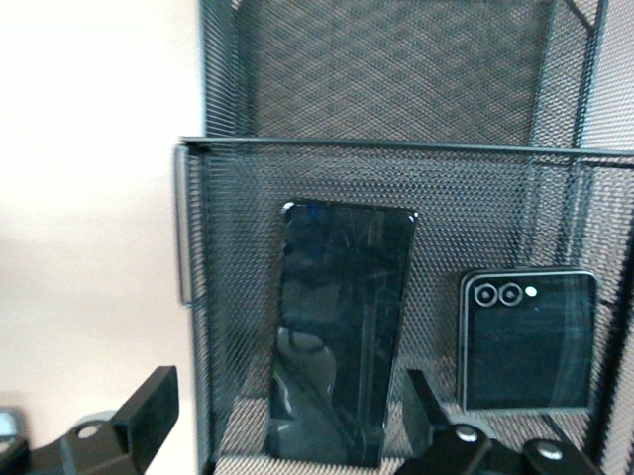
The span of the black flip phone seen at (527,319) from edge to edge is 7.2 cm.
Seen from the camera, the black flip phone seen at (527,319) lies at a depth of 20.7 cm.
